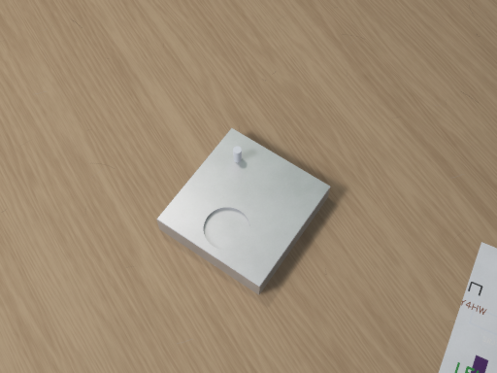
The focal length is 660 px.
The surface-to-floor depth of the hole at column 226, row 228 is 0.4 cm.
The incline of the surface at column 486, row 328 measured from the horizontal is 0°.
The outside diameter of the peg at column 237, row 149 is 0.7 cm.
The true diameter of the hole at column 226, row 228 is 3.9 cm.
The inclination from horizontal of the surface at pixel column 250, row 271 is 0°.
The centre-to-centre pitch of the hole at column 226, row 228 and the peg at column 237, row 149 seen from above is 6.6 cm.
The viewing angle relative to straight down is 27°.
